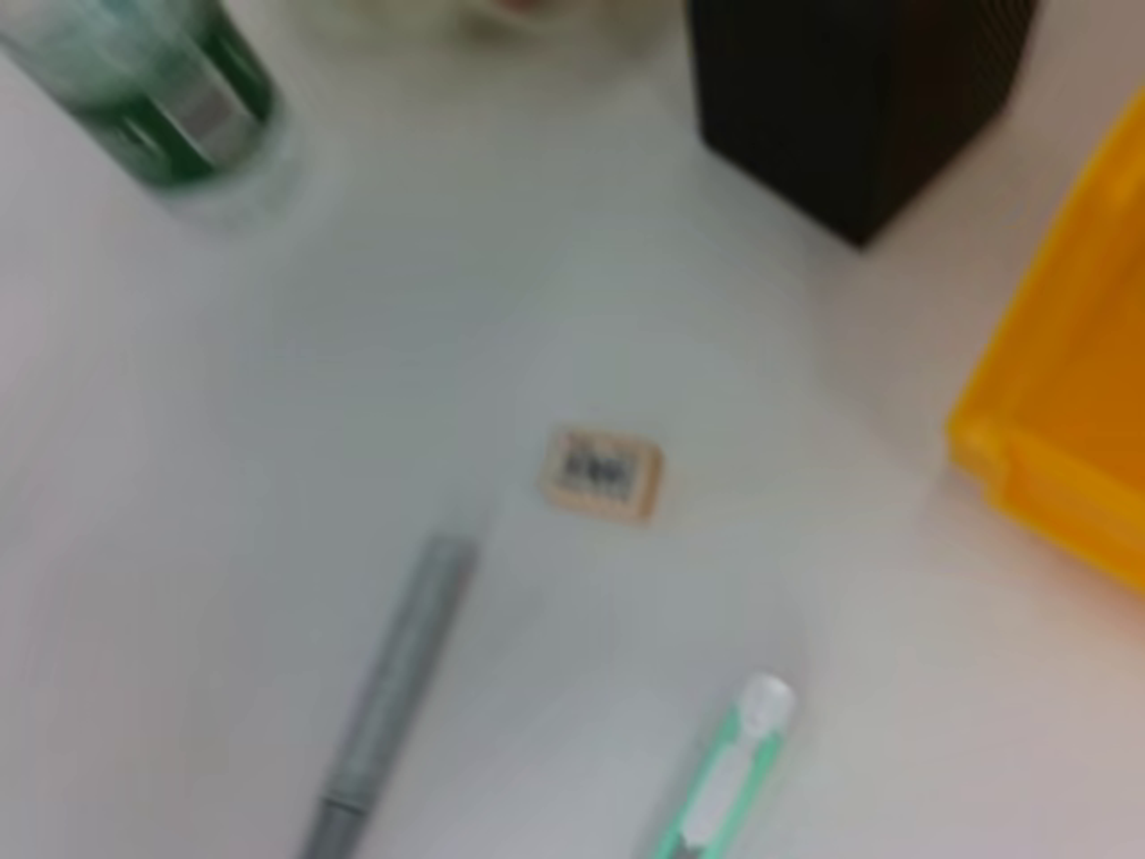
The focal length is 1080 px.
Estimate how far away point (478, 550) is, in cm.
32.4
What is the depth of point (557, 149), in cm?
38.0
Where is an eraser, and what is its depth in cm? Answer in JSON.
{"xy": [605, 471], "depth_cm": 31.9}
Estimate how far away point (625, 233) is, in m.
0.361
